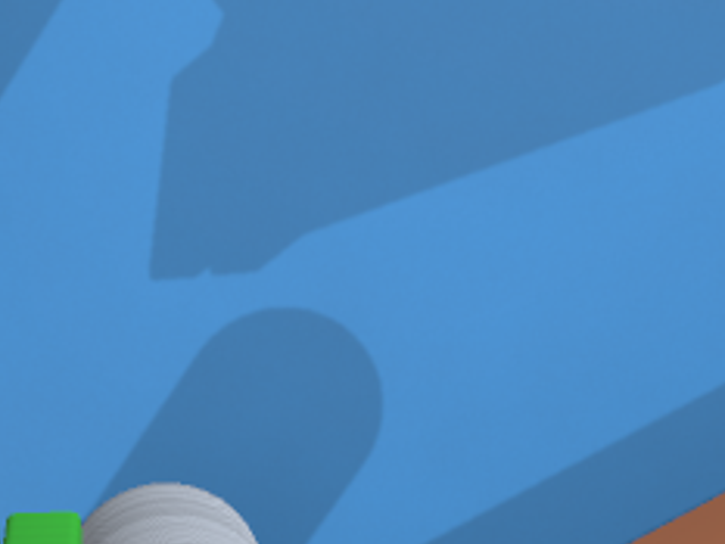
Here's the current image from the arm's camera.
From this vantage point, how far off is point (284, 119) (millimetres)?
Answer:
161 mm
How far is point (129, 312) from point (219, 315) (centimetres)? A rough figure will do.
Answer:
1 cm
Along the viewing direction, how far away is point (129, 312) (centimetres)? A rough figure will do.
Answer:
16 cm
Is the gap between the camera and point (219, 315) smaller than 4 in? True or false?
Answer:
false
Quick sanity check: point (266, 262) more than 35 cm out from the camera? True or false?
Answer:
false
